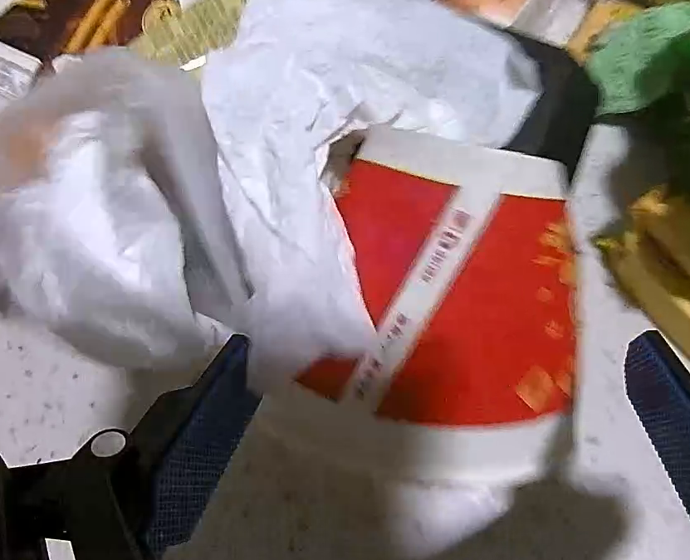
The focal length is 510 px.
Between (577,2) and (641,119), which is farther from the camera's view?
(577,2)

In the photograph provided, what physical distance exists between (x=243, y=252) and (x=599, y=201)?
144 mm

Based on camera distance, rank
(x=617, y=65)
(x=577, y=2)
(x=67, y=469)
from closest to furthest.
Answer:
1. (x=67, y=469)
2. (x=617, y=65)
3. (x=577, y=2)

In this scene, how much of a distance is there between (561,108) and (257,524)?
16.8 centimetres

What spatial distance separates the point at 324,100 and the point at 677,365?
3.78 inches

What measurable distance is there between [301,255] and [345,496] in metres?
0.08

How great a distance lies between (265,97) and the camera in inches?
4.35

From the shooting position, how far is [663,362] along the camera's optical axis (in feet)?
0.29

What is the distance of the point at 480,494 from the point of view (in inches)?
5.48

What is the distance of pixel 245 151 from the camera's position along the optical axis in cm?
10.8

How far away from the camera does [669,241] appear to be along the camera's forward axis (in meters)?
0.14

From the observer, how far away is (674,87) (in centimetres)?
16.5

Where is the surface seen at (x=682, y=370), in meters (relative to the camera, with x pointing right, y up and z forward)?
(0.064, -0.020, 0.083)

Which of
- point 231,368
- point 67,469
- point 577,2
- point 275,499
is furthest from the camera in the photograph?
point 577,2

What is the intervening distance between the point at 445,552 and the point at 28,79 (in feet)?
0.68

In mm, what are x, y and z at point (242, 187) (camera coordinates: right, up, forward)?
(-22, 19, 107)

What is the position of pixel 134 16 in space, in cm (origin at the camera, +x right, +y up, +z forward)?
(-8.6, 9.5, 16.6)

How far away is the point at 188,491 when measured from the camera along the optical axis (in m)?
0.08

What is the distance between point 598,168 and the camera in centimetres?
18.9

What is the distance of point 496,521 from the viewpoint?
0.443 ft

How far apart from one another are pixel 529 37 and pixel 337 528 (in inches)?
6.95

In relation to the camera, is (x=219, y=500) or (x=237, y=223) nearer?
(x=237, y=223)

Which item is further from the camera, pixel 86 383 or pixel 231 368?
pixel 86 383
